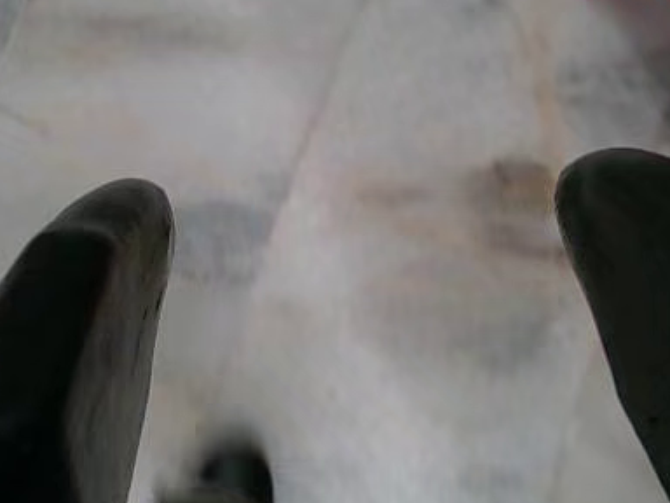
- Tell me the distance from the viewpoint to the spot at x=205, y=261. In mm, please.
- 632 mm from the camera.
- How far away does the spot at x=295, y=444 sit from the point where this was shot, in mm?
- 619 mm, roughly.
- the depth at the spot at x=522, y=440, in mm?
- Approximately 641 mm.
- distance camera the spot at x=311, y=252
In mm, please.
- The depth is 646 mm.
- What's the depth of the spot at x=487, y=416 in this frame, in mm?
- It's 642 mm away.
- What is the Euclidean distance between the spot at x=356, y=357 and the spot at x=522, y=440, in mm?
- About 158 mm, straight-line.
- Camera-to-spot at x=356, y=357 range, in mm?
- It's roughly 641 mm from the lens.
